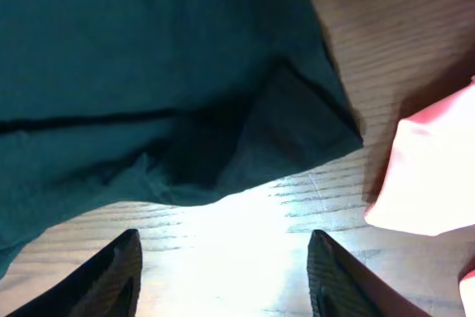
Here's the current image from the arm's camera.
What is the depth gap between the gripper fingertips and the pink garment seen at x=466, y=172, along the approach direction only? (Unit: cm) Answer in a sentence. Depth-wise, along the approach, the pink garment seen at x=466, y=172 lies in front of the fingers by 6.2 centimetres.
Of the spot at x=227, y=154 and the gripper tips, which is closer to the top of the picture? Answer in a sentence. The spot at x=227, y=154 is closer to the top edge than the gripper tips.
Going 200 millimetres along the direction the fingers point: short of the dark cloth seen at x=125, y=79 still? no
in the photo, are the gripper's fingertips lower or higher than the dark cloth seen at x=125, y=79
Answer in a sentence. The gripper's fingertips are lower in the photo.
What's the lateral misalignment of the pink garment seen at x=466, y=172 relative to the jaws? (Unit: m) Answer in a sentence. The left/right displacement of the pink garment seen at x=466, y=172 relative to the tool tip is 0.117 metres right.
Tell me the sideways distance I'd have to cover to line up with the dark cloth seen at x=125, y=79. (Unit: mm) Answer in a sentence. The lateral move that lines the hand up with the dark cloth seen at x=125, y=79 is 59 millimetres left.
